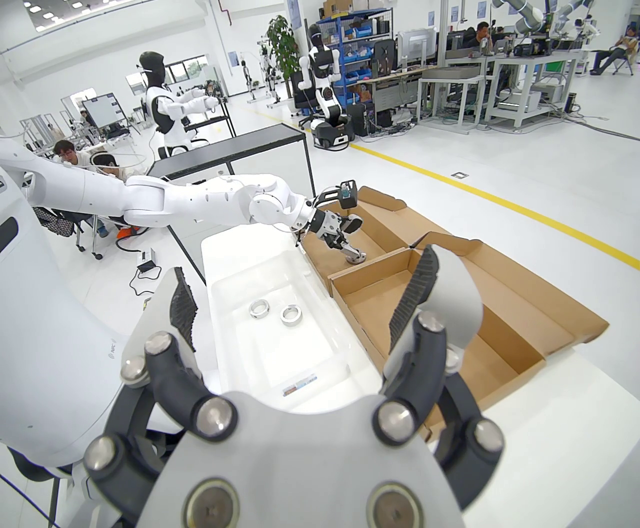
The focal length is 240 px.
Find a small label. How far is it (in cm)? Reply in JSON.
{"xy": [307, 380], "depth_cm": 44.2}
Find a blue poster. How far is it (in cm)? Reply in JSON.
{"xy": [294, 24], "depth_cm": 437.9}
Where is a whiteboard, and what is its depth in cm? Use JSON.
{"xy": [105, 110], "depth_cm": 405.6}
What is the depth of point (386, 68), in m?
3.610
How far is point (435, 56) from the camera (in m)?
3.881
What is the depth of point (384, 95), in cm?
368.2
